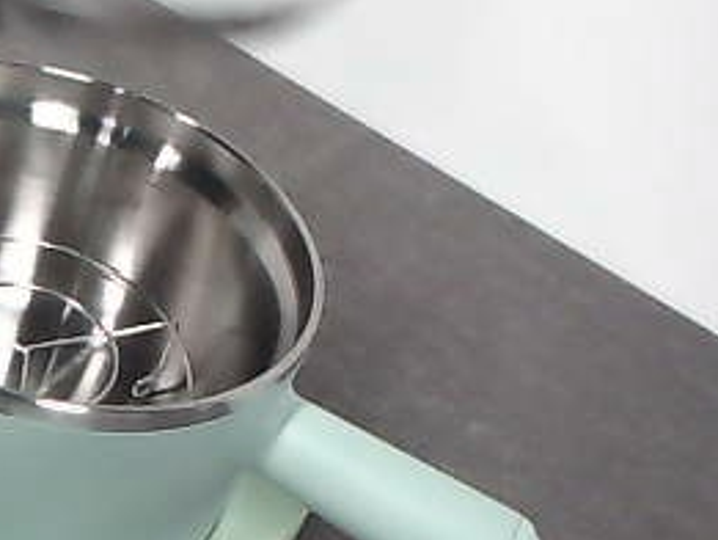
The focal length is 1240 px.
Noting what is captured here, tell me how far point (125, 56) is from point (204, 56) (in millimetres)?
57

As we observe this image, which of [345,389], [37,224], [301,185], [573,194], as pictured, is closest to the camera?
[37,224]

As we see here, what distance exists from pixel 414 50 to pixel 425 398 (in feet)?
0.814

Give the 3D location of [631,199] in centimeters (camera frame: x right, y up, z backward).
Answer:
(14.9, 3.8, -71.8)

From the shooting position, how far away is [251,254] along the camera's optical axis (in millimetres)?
386

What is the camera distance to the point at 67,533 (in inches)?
12.58

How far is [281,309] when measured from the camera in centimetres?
36.8

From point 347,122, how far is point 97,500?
1.566ft

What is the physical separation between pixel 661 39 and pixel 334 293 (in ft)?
0.724

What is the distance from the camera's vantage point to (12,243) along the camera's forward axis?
1.284 feet

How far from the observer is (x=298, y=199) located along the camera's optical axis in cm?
67.3

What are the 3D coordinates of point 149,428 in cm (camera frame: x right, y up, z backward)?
(-5.2, -3.9, -30.3)

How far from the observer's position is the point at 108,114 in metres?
0.402

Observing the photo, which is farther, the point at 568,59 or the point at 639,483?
the point at 568,59

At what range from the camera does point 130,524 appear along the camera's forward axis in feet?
1.078

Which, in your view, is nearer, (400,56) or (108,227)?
(108,227)

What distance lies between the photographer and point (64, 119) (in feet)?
1.312
